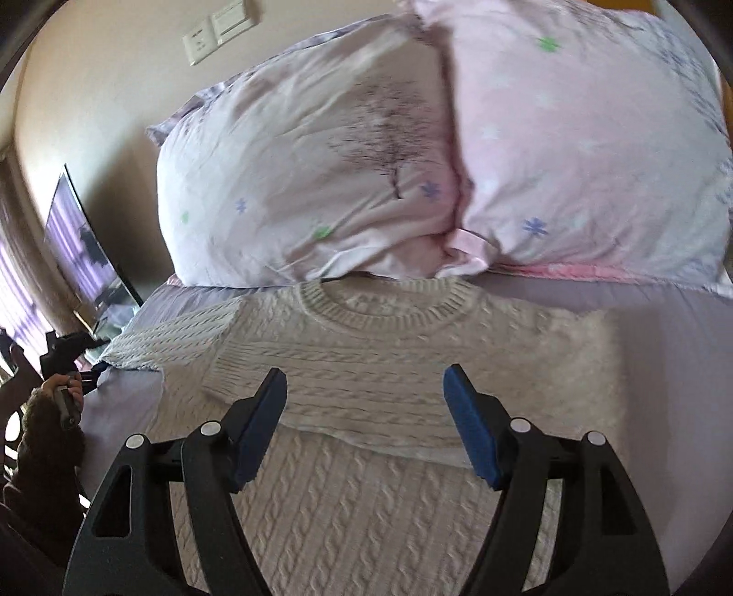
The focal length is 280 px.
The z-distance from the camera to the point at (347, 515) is 6.3 in.
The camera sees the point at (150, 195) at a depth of 23.9 in.
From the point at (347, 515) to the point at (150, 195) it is 34.7 in.
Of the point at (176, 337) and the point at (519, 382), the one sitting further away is the point at (176, 337).
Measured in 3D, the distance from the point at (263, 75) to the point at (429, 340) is 15.0 in.
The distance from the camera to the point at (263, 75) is 10.4 in.
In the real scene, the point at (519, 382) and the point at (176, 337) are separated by 18.4 in, point to point.
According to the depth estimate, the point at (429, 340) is 10.4 in from the camera.
